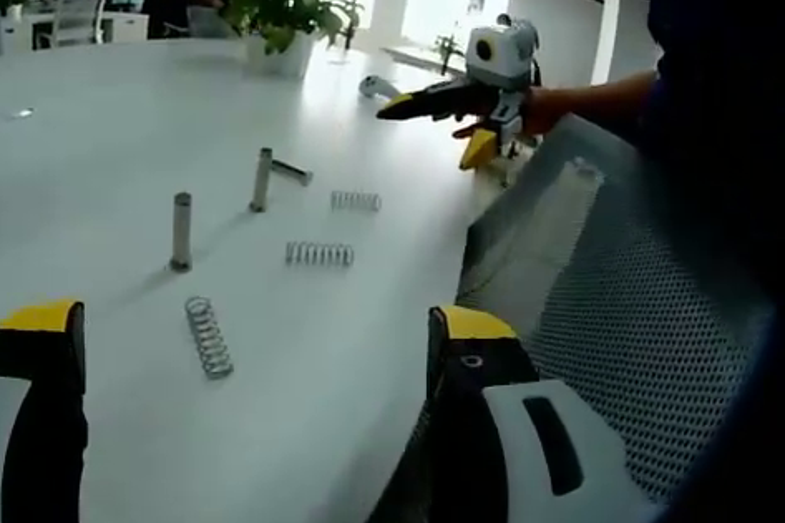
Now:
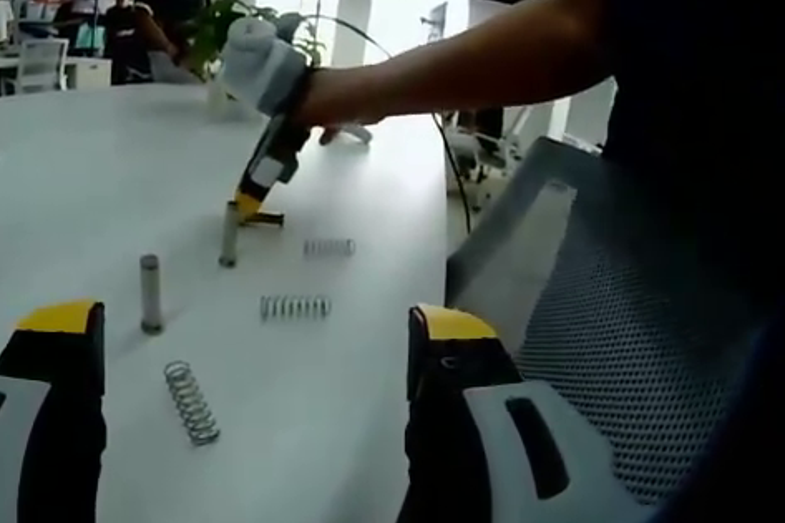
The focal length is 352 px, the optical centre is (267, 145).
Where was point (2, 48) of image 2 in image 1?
[40, 4]
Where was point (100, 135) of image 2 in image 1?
[136, 85]
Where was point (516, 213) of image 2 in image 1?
[541, 184]
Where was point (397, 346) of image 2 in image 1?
[414, 302]
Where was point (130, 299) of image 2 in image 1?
[159, 238]
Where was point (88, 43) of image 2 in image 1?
out of view
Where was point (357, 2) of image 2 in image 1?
out of view
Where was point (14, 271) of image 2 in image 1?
[46, 210]
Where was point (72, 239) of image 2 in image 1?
[105, 181]
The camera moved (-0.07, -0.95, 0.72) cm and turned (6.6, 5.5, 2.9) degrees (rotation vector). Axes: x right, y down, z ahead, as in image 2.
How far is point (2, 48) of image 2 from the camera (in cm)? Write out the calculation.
In image 1: (40, 4)
Lens distortion: too large to triangulate
Depth ≈ 300.4 cm
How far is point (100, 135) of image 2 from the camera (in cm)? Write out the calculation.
In image 1: (136, 85)
Lens distortion: too large to triangulate
Depth ≈ 63.7 cm
